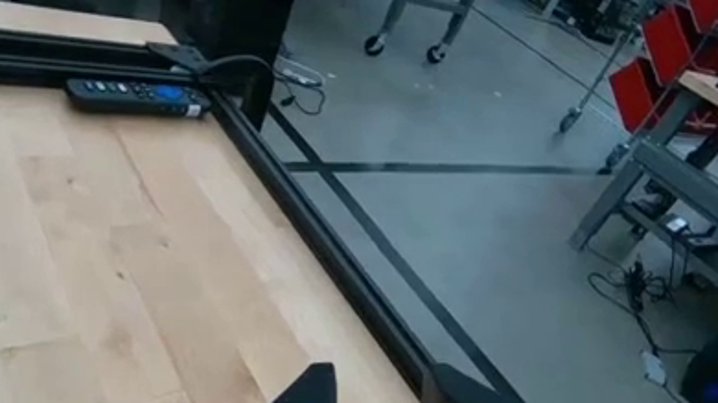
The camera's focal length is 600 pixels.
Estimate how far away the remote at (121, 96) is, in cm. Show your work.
Actual size ≈ 13.4 cm
Opposite edges: (68, 94), (206, 101)
Size in pixels = √((206 - 68)² + (101 - 94)²) = 138 px
Depth = focal length · actual size / size in pixels = 600 · 13.4 / 138 = 58.3 cm
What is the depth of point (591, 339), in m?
2.193
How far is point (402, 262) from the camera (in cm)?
212.7
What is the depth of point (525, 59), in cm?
494.7
